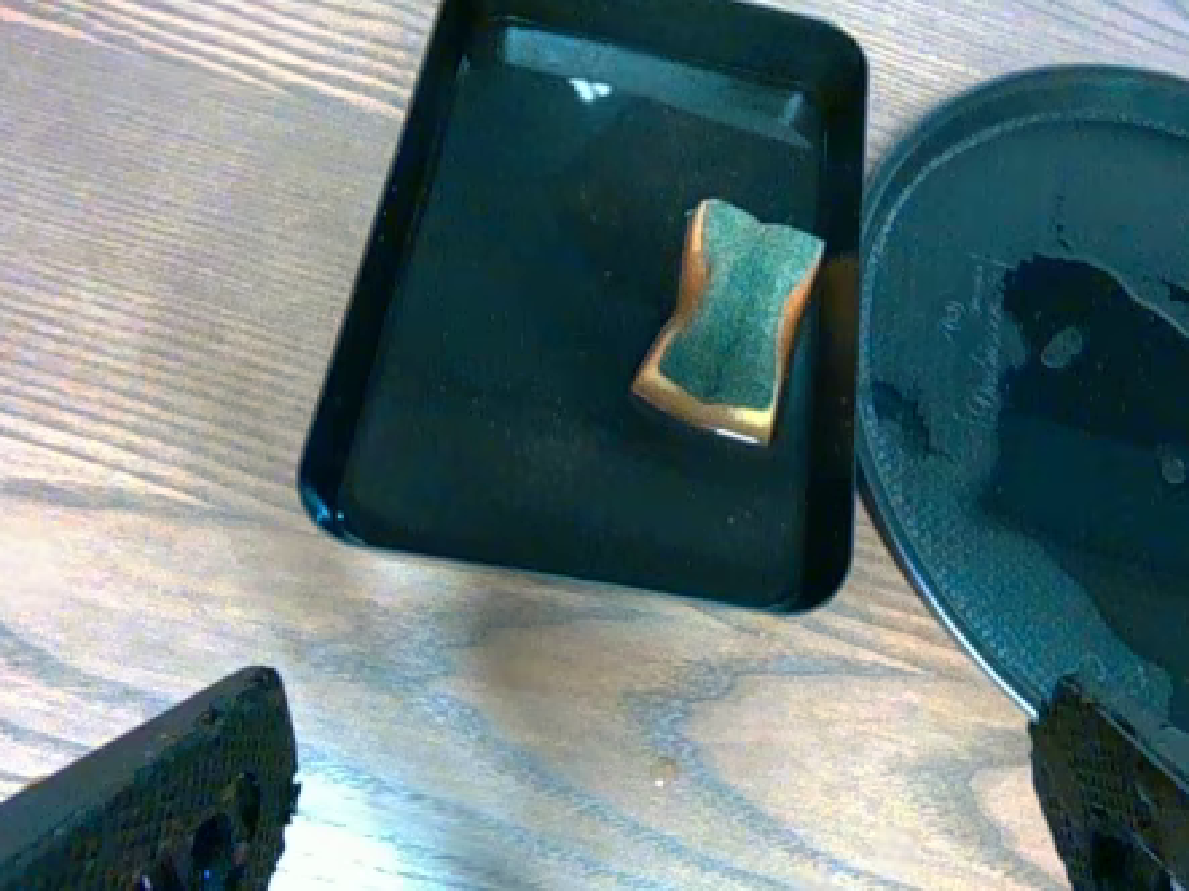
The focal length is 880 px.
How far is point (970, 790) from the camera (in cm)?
31.6
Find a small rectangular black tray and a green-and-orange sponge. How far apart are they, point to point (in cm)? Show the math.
Small rectangular black tray: pixel (503, 328), depth ≈ 34.8 cm
Green-and-orange sponge: pixel (736, 323), depth ≈ 33.2 cm
Gap in the image plane ≈ 9.2 cm
Depth gap = 34.8 - 33.2 = 1.6 cm
Total distance = √(gap in the image plane² + depth gap²) = √(9.2² + 1.6²) = 9.3 cm
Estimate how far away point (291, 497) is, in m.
0.310
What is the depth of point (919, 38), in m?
0.458
